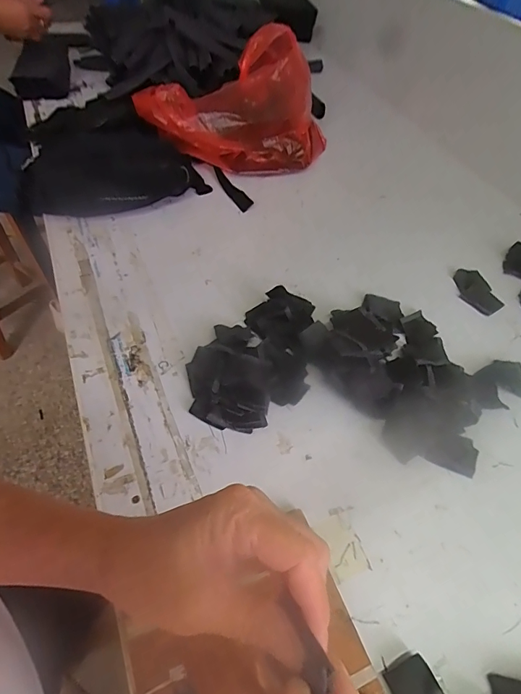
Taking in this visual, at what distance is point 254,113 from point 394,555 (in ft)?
2.398

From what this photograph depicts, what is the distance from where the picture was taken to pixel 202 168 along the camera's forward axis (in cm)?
83.4

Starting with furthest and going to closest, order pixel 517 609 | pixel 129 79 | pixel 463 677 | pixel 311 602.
pixel 129 79
pixel 517 609
pixel 463 677
pixel 311 602

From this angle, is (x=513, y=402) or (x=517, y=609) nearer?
(x=517, y=609)

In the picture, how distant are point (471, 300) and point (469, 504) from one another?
0.334 metres

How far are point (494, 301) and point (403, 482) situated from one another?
0.365 metres

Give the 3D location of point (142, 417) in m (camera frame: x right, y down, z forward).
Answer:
(-0.135, 0.080, 0.482)

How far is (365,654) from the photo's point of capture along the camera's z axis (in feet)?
1.144

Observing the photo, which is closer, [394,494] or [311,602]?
[311,602]

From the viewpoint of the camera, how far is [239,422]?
1.574 ft

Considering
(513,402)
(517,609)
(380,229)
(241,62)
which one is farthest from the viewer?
(380,229)

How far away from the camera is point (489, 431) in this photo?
1.633 ft

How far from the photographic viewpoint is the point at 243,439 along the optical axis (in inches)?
18.69

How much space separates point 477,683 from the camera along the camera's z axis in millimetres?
354

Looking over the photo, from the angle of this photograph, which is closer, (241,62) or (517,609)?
(517,609)

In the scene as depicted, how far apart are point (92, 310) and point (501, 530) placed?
21.89 inches

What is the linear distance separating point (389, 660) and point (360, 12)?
1.387 meters

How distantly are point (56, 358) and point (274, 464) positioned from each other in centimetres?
125.9

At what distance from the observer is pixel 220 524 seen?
18.8 cm

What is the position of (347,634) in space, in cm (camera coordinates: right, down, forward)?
(7.3, 24.0, 35.3)

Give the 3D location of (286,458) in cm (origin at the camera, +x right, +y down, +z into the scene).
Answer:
(2.9, 12.4, 46.8)

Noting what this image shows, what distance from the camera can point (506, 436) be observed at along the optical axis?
1.641ft

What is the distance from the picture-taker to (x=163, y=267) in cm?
64.6
